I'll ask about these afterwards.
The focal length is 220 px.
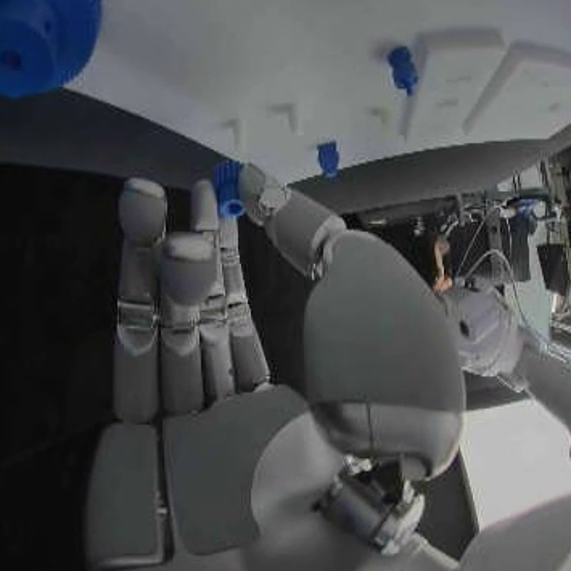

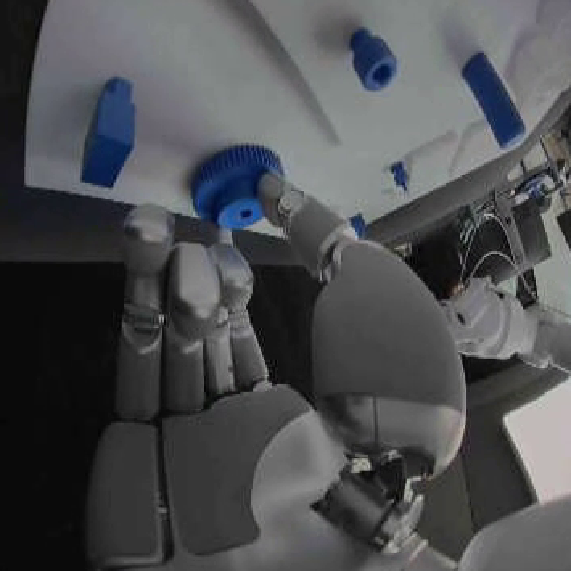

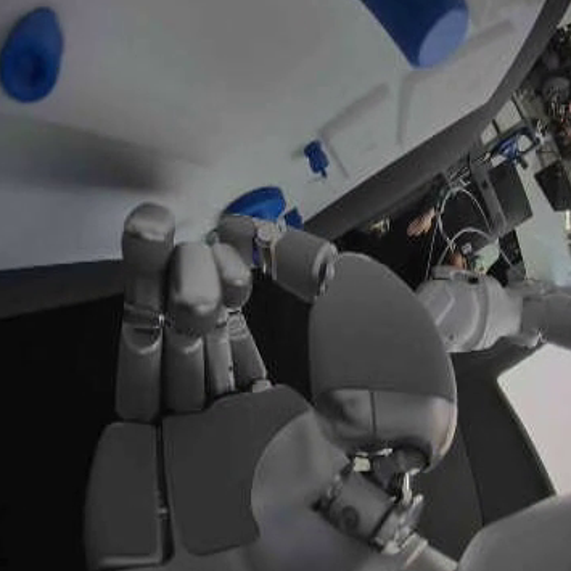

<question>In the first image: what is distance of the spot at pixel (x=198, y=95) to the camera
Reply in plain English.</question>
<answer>10.1 cm or so.</answer>
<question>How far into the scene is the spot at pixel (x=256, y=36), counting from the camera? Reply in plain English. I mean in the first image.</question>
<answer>Roughly 7.0 cm from the viewpoint.</answer>
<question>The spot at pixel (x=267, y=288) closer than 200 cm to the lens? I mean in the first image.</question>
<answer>yes</answer>
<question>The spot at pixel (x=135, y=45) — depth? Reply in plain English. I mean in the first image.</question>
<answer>That's 5.6 cm.</answer>
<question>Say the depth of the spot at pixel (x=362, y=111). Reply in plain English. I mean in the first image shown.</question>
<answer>Somewhere near 13.8 cm.</answer>
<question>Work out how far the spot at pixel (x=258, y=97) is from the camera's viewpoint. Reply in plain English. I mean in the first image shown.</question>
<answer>Looks like 11.4 cm.</answer>
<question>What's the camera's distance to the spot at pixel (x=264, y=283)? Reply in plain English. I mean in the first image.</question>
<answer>It's 99.2 cm away.</answer>
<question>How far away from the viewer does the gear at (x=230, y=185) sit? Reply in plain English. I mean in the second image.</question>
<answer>Looks like 11.3 cm.</answer>
